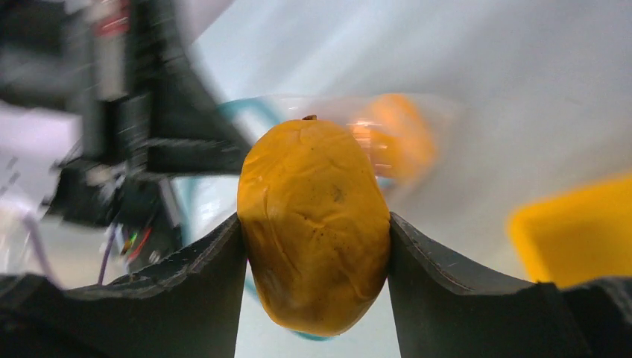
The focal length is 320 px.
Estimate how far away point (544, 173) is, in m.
0.289
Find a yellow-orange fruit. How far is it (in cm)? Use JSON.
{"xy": [313, 224], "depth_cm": 10.8}
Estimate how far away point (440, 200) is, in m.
0.324
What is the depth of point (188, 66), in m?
0.181
